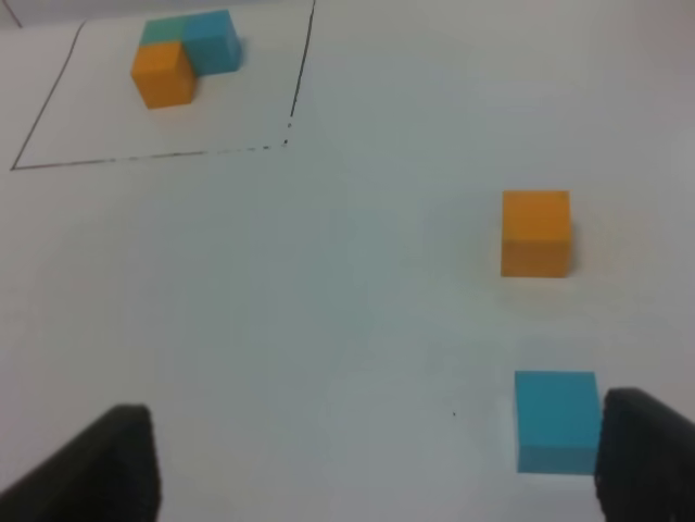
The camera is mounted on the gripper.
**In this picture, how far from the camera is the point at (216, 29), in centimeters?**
53.2 cm

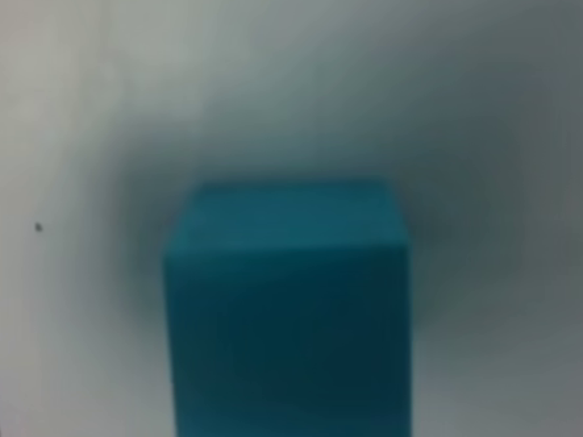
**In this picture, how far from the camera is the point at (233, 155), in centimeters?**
15.0 cm

